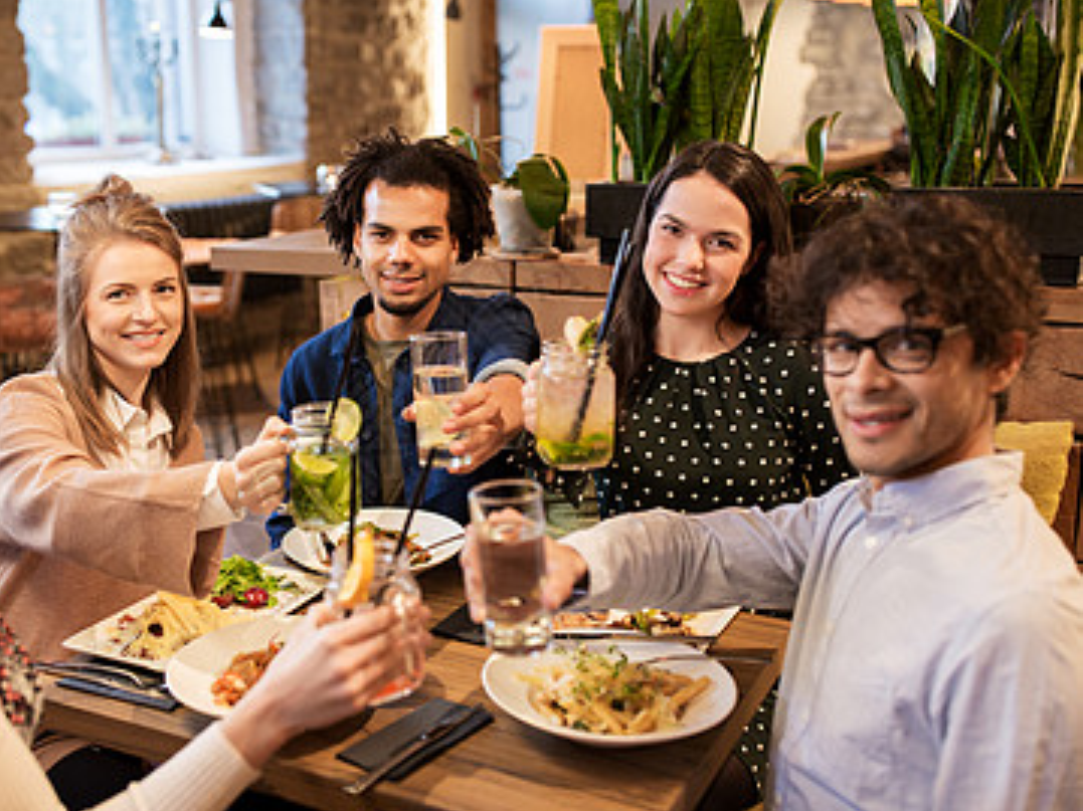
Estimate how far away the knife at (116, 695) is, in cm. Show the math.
Edges: (57, 679), (177, 706)
True size across the view ≈ 15.4 cm
Size in pixels = √((177 − 57)² + (706 − 679)²) = 123 px
Focal length ≈ 1230 px
Distance = focal length × true size / size in pixels = 1230 × 15.4 / 123 = 154.0 cm
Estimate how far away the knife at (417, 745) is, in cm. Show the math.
Edges: (344, 789), (485, 710)
True size across the view ≈ 18.4 cm
Size in pixels = √((485 − 344)² + (789 − 710)²) = 162 px
Distance = focal length × true size / size in pixels = 1230 × 18.4 / 162 = 139.7 cm
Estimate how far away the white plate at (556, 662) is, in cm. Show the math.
Edges: (485, 694), (738, 694)
True size across the view ≈ 30.4 cm
Size in pixels = 738 − 485 = 253 px
Distance = focal length × true size / size in pixels = 1230 × 30.4 / 253 = 147.8 cm
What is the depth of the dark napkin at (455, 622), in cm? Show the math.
Edges: (456, 608), (484, 645)
True size across the view ≈ 6.5 cm
Size in pixels = √((484 − 456)² + (645 − 608)²) = 46 px
Distance = focal length × true size / size in pixels = 1230 × 6.5 / 46 = 173.8 cm
